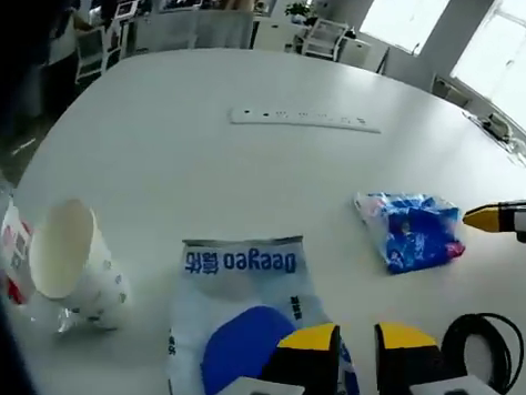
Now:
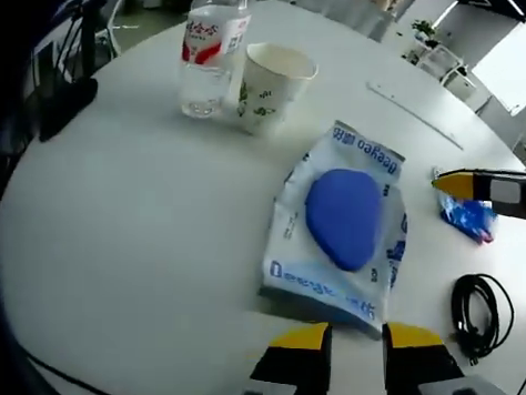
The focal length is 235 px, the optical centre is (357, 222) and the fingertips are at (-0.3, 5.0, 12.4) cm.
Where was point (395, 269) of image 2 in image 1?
out of view
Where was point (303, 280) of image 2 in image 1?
out of view
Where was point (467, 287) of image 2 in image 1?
[462, 334]
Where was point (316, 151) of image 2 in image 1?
[179, 322]
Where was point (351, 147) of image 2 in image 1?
[218, 274]
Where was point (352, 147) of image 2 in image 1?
[219, 273]
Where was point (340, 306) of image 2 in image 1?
out of view
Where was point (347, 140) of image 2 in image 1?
[209, 265]
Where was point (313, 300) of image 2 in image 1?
out of view
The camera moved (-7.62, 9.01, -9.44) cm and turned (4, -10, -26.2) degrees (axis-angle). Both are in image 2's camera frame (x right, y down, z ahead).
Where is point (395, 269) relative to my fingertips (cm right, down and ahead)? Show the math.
Match in image 1: out of view, so can't triangulate
Depth by eye ≈ 21.1 cm
Right of the camera = (x - centre x) · depth / focal length = (395 - 357) · 21.1 / 235 = 3.4 cm
Down from the camera = (y - centre y) · depth / focal length = (269 - 222) · 21.1 / 235 = 4.2 cm
From the fingertips = (right, down, depth) - fingertips = (3.4, 4.2, 21.1) - (-0.3, 5.0, 12.4) = (3.7, -0.8, 8.7) cm
Between the fingers? no
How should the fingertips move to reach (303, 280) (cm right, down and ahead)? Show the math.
Match in image 1: out of view, so can't triangulate
Depth by eye ≈ 14.8 cm
Right of the camera ≈ -3.6 cm
Down from the camera ≈ 3.8 cm
From the fingertips = (right, down, depth) - fingertips = (-3.6, 3.8, 14.8) - (-0.3, 5.0, 12.4) = (-3.3, -1.2, 2.4) cm
Between the fingers? no
